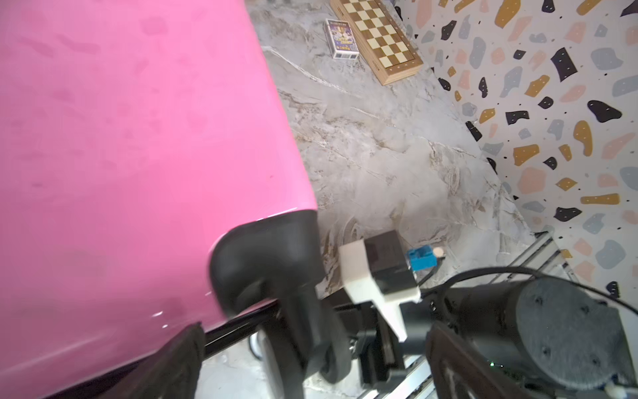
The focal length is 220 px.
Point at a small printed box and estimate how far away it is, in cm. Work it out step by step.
Location: (340, 35)
Opposite edges: (335, 20), (347, 59)
Size in pixels = √((347 - 335)² + (59 - 20)²) = 41 px
Real size ≈ 9.1 cm
Depth = focal length · real size / size in pixels = 220 · 9.1 / 41 = 48.8 cm
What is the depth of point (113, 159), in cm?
9.5
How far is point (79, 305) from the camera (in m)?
0.091
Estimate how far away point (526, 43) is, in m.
0.468
